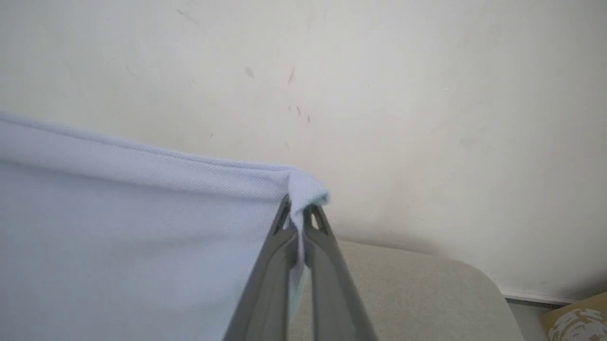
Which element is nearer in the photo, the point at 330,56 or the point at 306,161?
the point at 330,56

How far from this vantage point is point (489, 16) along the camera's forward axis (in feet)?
0.805

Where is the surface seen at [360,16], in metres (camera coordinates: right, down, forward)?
(0.067, -0.177, 0.264)

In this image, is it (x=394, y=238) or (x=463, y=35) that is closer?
(x=463, y=35)

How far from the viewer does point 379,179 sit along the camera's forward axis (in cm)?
45.5

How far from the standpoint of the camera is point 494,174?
402 millimetres

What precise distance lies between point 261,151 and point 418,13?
0.317 metres

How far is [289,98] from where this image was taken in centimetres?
35.5

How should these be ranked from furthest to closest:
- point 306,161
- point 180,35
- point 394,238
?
point 394,238
point 306,161
point 180,35

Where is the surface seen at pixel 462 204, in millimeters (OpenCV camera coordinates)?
(328, 71, 471)

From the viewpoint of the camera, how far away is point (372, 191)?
48.3cm

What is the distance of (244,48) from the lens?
0.309 m

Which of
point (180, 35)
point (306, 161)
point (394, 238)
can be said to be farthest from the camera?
point (394, 238)

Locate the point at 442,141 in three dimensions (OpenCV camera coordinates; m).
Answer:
(0.226, -0.046, 0.371)

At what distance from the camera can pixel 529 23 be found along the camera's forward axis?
243 mm

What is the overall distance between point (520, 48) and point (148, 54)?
0.490 m

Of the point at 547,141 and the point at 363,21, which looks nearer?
the point at 363,21

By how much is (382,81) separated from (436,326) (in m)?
0.367

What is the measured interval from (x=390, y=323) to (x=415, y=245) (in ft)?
1.023

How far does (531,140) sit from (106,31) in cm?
65.1

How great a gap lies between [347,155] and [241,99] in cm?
20.5

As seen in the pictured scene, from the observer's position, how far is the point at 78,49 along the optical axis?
34.4cm

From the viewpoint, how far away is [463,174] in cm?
41.4
